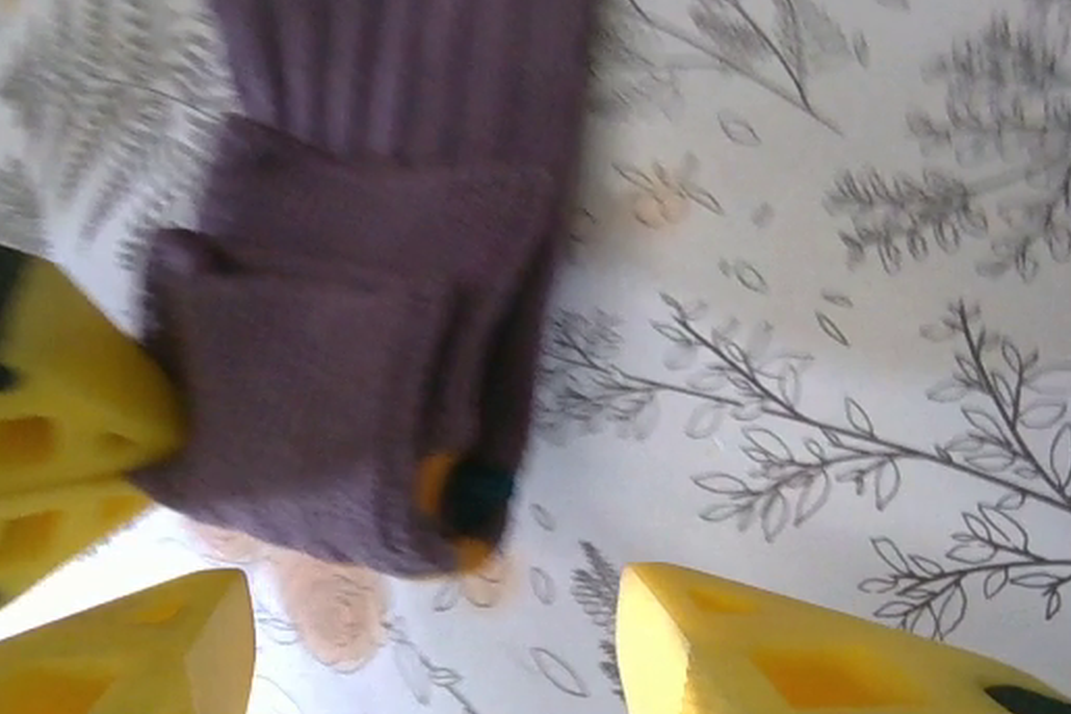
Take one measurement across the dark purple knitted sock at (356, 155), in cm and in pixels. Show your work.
Actual span ≈ 6.7 cm
Endpoints: (227, 132), (564, 193)
Span in pixels = √((564 − 227)² + (193 − 132)²) = 342 px
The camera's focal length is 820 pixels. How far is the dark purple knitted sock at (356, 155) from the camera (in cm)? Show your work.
Depth = focal length × actual span ÷ span in pixels = 820 × 6.7 ÷ 342 = 16.1 cm
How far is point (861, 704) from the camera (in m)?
0.07
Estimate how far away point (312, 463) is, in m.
0.12
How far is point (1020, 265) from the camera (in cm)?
10.7
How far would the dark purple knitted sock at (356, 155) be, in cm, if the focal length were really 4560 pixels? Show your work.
Depth = focal length × actual span ÷ span in pixels = 4560 × 6.7 ÷ 342 = 89.3 cm
